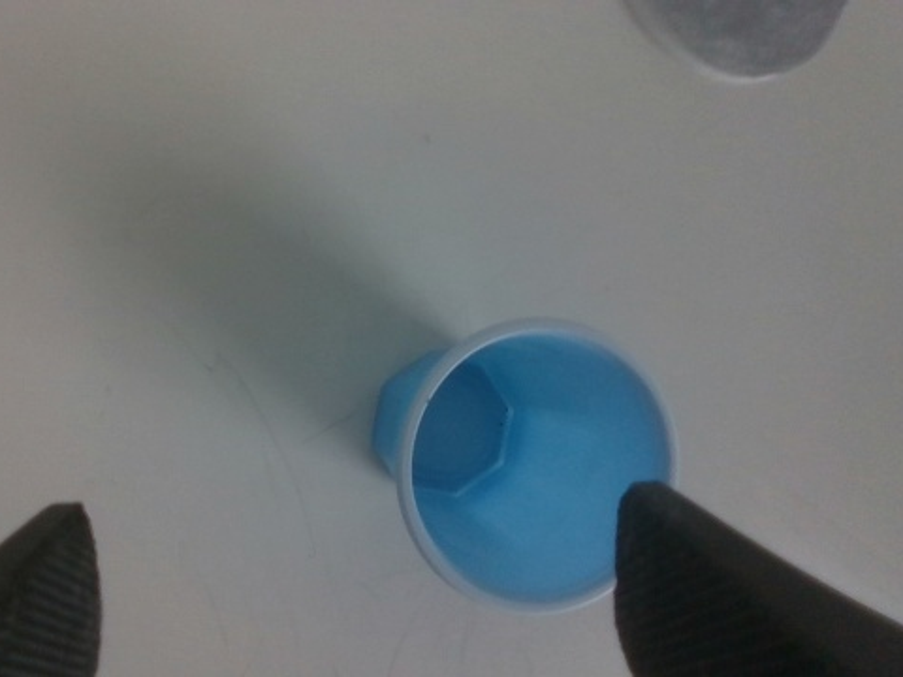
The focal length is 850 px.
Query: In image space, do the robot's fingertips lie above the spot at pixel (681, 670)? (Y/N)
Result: Y
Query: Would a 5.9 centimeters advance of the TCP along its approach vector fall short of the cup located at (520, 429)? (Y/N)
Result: Y
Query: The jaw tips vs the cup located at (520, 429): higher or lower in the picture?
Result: lower
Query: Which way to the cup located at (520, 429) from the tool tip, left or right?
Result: right
